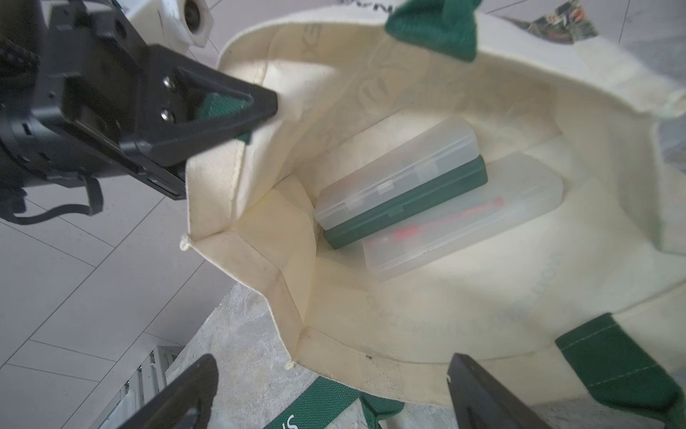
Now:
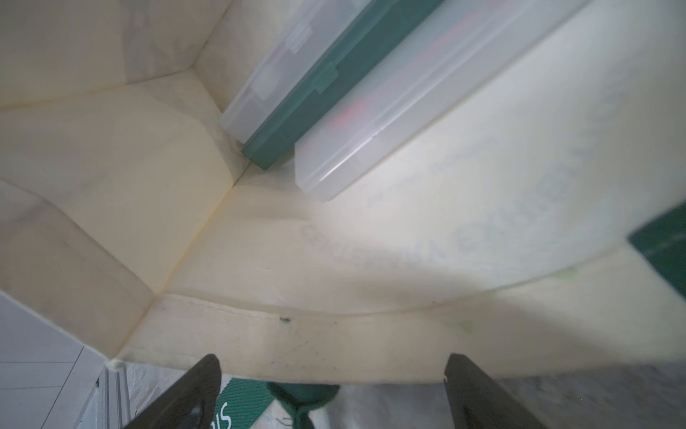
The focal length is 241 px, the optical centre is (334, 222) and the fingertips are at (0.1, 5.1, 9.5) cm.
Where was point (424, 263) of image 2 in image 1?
[452, 336]
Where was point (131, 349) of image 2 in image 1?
[299, 357]
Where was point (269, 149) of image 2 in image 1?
[344, 238]
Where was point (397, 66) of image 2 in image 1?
[439, 218]
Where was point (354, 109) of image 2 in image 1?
[408, 233]
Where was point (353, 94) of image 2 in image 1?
[408, 223]
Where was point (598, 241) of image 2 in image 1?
[542, 340]
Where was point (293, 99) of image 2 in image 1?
[370, 215]
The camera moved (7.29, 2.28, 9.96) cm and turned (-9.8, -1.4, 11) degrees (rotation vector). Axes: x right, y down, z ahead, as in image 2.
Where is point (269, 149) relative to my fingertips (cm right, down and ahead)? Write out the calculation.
Same point in image 1: (344, 238)
Lens distortion: small
Without the rotation = (344, 238) rotated by (9.8, 1.4, -11) degrees = (349, 194)
Disparity in x = 349 - 269 = 80 px
Pixels from centre = 349 - 334 = 15 px
Depth = (focal length * move right - pixels from centre * move ahead) / disparity = (241 * 7.29 - 15 * 9.96) / 80 = (1756.89 - 149.4) / 80 = 1607.49 / 80 = 20.1 cm
Right of the camera: about -5.4 cm
Down from the camera: about -5.7 cm
From the fingertips = (right, down, depth) - fingertips = (-5.4, -5.7, 20.1) - (0.1, 5.1, 9.5) = (-5.5, -10.8, 10.6) cm
Between the fingers? no
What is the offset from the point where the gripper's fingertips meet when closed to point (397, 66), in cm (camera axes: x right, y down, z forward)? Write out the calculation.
Same point in image 1: (439, 218)
Lens distortion: small, but non-square pixels can throw off triangulation
Depth by eye: about 15.2 cm
Right of the camera: about 4.0 cm
Down from the camera: about -9.2 cm
From the fingertips = (right, down, depth) - fingertips = (4.0, -9.2, 15.2) - (0.1, 5.1, 9.5) = (3.9, -14.3, 5.7) cm
Between the fingers? no
